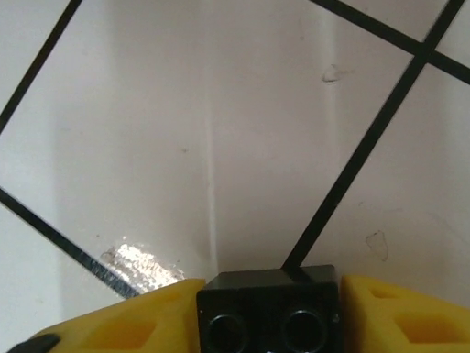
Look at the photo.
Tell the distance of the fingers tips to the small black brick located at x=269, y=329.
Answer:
17 millimeters
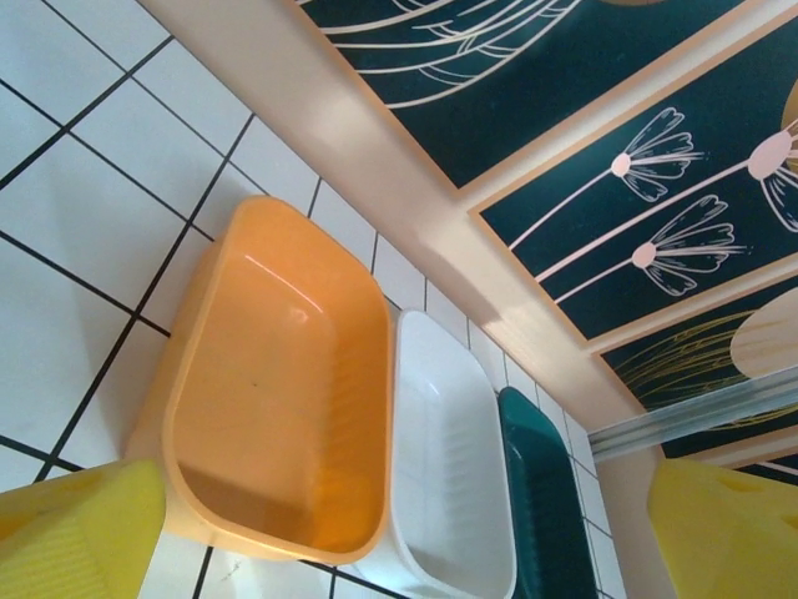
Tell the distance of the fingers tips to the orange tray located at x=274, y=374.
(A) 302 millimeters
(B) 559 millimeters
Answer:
A
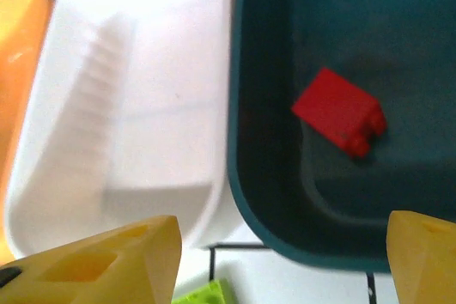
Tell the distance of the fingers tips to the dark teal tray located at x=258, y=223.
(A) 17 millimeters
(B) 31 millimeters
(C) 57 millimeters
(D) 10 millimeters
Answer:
C
